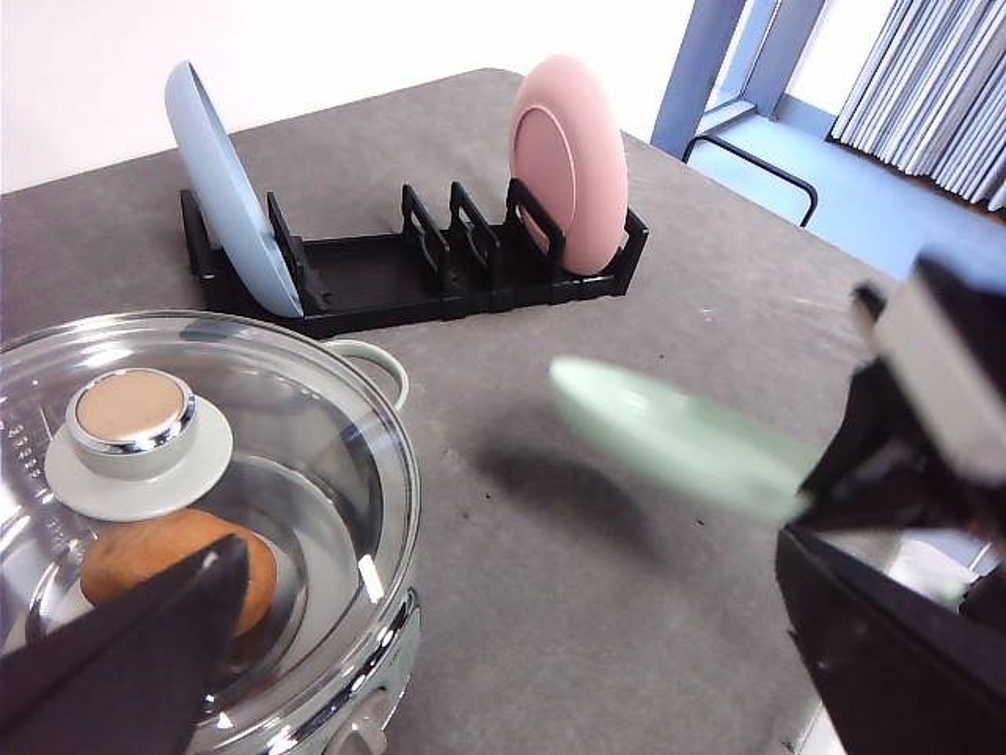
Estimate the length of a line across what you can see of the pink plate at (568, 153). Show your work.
Real span ≈ 18.6 cm
Edge pixels: (569, 57), (569, 269)
Span in pixels = 269 - 57 = 212 px
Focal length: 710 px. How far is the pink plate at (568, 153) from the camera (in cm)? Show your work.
Distance from the camera = focal length · real span / span in pixels = 710 · 18.6 / 212 = 62.3 cm
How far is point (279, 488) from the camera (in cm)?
44.7
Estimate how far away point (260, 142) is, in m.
0.824
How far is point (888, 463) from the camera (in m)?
0.351
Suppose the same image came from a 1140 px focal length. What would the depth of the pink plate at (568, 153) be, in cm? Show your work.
Distance from the camera = focal length · real span / span in pixels = 1140 · 18.6 / 212 = 100.0 cm
